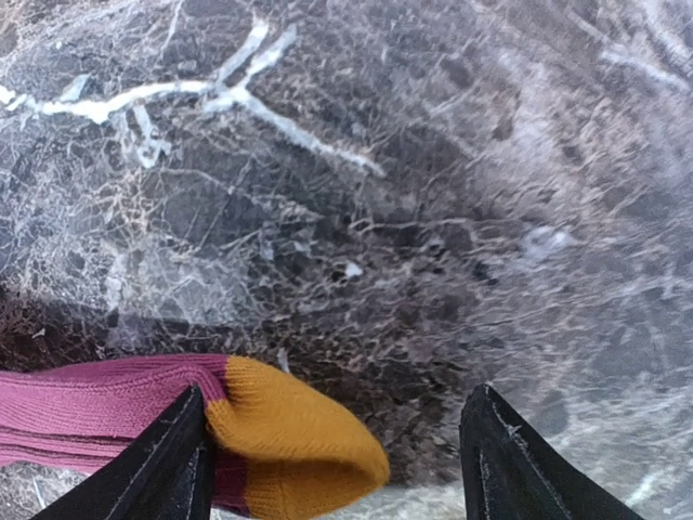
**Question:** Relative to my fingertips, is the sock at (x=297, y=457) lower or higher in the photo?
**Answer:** lower

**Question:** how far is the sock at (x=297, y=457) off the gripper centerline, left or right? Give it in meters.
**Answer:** left 0.011 meters

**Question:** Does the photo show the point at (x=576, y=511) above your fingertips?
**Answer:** no

